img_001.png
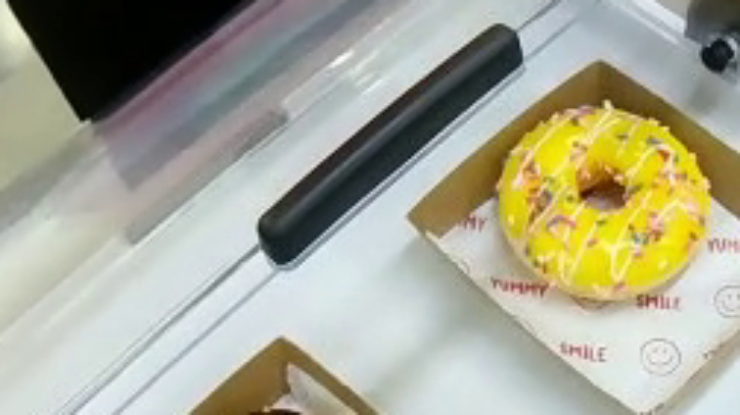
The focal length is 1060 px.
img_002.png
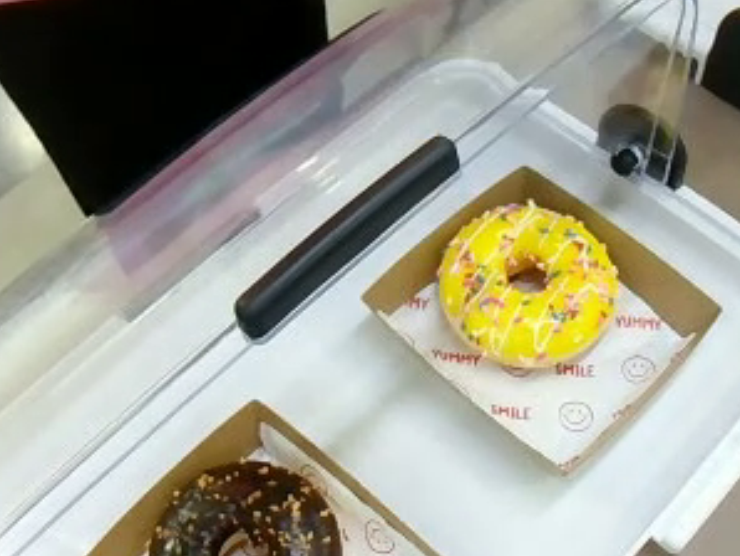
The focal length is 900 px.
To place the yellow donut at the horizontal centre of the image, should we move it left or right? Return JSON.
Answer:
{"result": "left"}
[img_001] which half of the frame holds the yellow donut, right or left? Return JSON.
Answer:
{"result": "right"}
